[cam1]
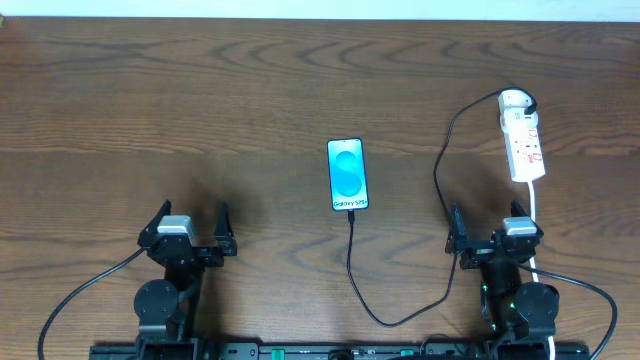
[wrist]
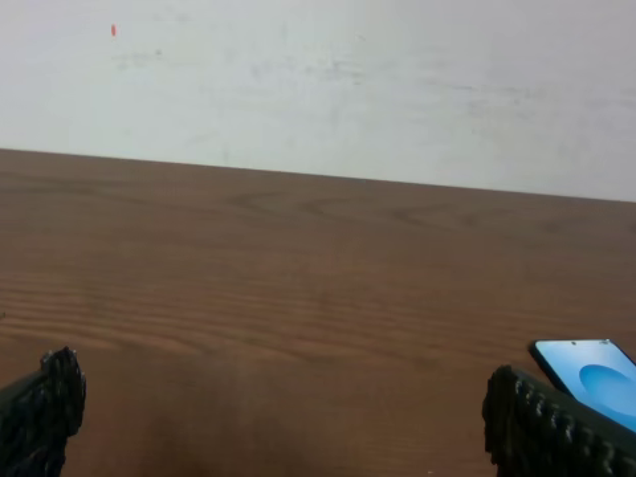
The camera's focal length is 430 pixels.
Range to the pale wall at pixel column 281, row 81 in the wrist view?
54.8 cm.
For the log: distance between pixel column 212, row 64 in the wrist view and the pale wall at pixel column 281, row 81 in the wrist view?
8.9 cm.
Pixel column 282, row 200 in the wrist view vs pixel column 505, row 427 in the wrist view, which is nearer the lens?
Pixel column 505, row 427 in the wrist view.
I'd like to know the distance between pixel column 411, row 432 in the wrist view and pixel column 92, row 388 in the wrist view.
21.0 cm.
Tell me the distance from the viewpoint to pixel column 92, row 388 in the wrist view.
27.0 cm.
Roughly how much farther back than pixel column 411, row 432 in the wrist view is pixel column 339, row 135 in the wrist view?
31.0 cm.
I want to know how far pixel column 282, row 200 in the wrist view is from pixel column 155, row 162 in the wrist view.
20.0 cm.
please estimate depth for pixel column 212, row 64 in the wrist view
53.0 cm.
